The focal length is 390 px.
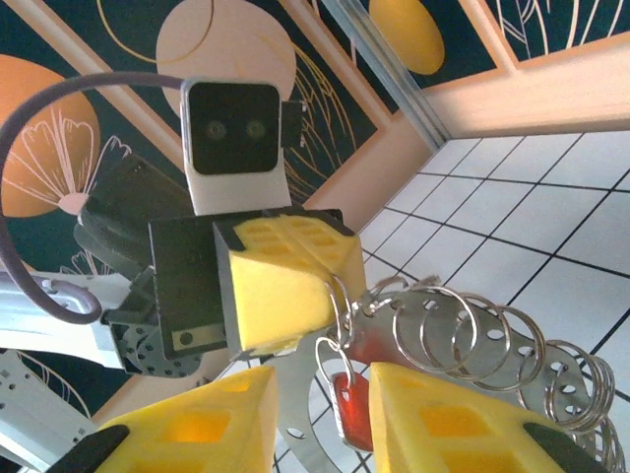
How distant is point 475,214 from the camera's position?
0.569 meters

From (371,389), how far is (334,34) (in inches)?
31.57

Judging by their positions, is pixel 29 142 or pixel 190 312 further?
pixel 29 142

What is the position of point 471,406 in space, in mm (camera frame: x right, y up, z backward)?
(28, -30, -69)

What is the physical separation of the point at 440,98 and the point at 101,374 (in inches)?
33.96

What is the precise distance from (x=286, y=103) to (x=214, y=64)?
60.7cm

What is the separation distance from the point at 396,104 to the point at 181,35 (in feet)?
1.442

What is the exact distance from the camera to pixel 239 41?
0.714 m

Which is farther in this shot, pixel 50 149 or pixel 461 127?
pixel 461 127

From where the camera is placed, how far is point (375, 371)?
84 millimetres

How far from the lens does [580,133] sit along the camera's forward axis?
550 millimetres

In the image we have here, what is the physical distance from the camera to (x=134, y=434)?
62mm

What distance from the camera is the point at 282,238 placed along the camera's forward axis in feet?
0.476

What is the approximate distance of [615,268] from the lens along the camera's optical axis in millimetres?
362

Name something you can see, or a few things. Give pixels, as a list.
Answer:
- key (354,408)

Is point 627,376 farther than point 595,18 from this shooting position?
No

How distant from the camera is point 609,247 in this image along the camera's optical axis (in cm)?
38.1

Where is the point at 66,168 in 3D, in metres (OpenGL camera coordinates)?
(-0.434, 0.125, -0.673)
